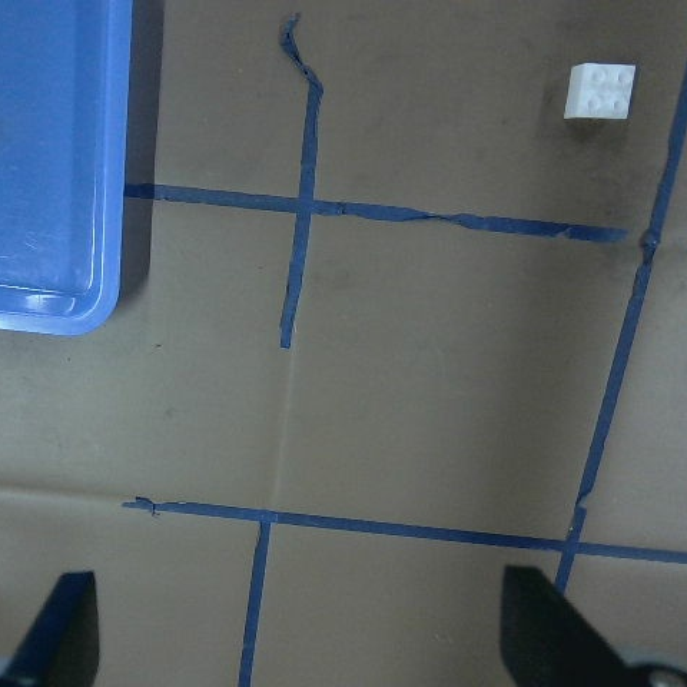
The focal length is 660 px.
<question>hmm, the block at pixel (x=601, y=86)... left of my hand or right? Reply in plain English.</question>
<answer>From what I can see, right.</answer>
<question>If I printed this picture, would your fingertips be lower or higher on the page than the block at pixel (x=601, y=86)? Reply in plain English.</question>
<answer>The fingertips are lower in the picture.</answer>
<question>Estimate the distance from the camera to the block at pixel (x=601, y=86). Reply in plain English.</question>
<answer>16.0 inches.</answer>
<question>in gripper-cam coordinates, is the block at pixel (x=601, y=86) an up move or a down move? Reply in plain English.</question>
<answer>Move up in the image.</answer>
